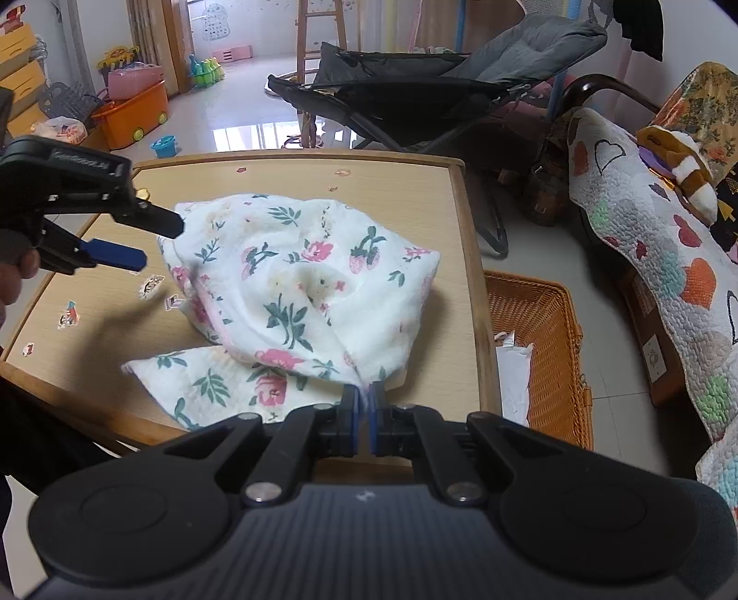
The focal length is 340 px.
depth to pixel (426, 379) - 22.2 cm
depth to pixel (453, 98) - 61.8 cm
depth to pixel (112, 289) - 27.0 cm
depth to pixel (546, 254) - 97.5 cm
